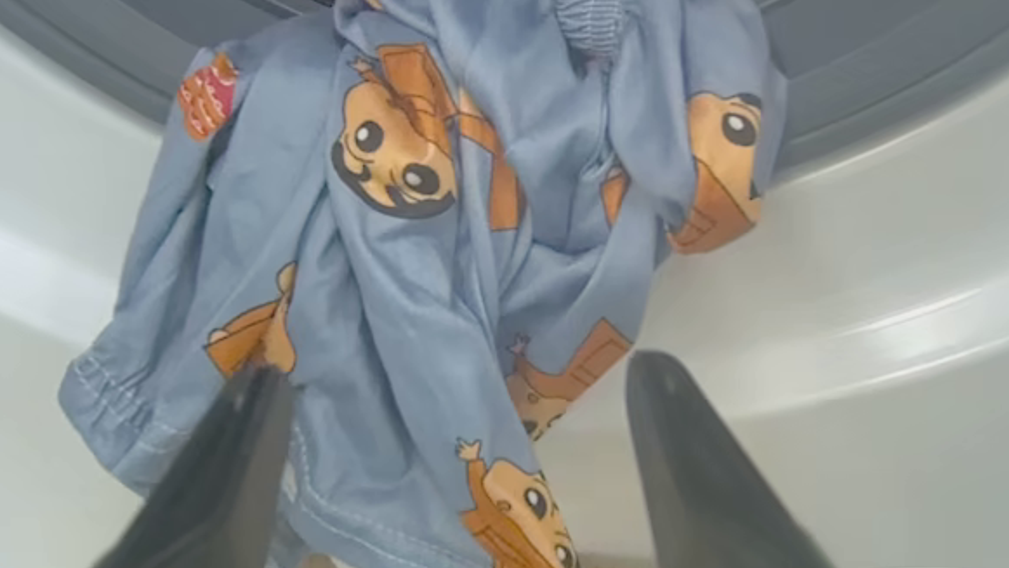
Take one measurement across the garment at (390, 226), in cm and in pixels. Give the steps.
True span ≈ 12.2 cm
Edges: (163, 144), (641, 317)
Span in pixels = sqrt((641 - 163)^2 + (317 - 144)^2) = 508 px
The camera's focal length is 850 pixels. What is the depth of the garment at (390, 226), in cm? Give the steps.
Distance = focal length * true span / span in pixels = 850 * 12.2 / 508 = 20.4 cm
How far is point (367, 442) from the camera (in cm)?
20.4
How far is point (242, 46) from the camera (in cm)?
21.3
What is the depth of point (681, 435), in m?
0.084
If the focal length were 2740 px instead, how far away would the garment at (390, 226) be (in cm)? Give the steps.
Distance = focal length * true span / span in pixels = 2740 * 12.2 / 508 = 65.8 cm
